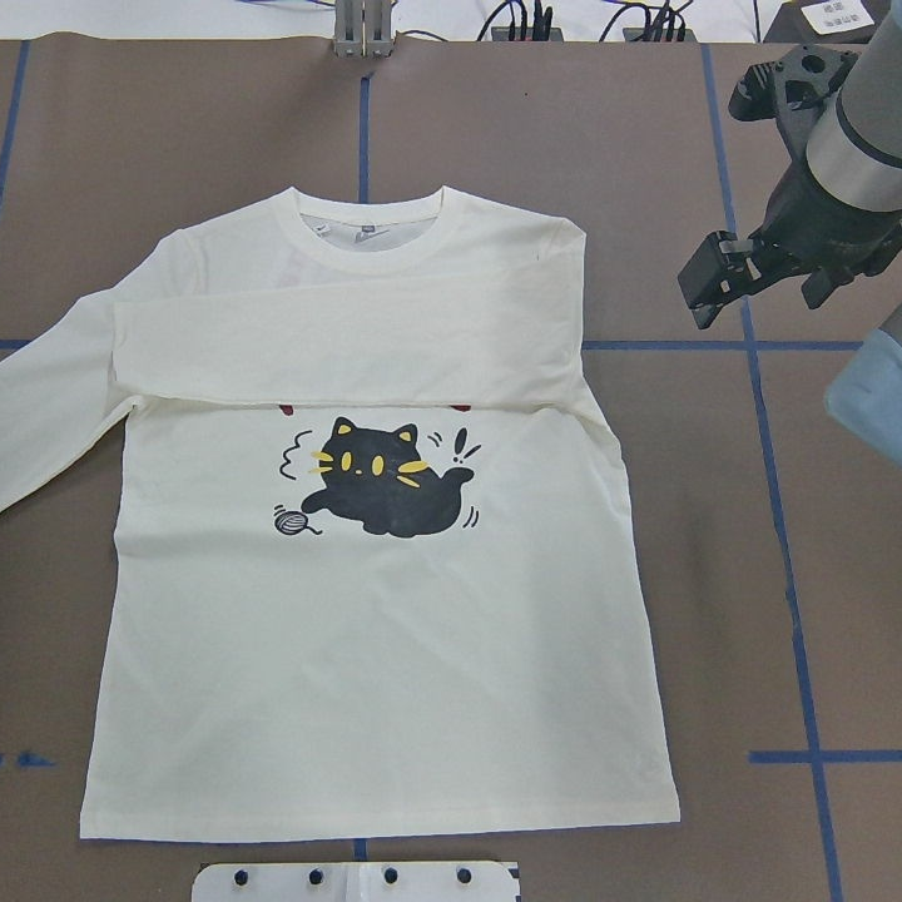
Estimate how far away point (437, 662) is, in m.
0.786
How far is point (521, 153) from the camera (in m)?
0.986
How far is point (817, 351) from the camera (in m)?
0.900
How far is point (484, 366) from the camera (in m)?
0.886
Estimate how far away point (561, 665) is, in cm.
78.7
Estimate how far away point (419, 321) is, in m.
0.904
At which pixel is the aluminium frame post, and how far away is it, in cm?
(362, 29), 99.4 cm
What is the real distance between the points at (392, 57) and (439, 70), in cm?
5.6
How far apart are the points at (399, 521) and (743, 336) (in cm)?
41.1
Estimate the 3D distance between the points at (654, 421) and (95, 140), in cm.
68.3
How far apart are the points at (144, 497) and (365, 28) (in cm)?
58.6
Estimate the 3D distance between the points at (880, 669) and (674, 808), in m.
0.234
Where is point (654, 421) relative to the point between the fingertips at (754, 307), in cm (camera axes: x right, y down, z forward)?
-2.4, 8.4, 18.0
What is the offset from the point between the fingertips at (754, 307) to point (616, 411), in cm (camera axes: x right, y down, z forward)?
-6.0, 7.4, 18.3
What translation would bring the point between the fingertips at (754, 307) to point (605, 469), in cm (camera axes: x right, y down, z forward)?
-7.8, 13.1, 15.8
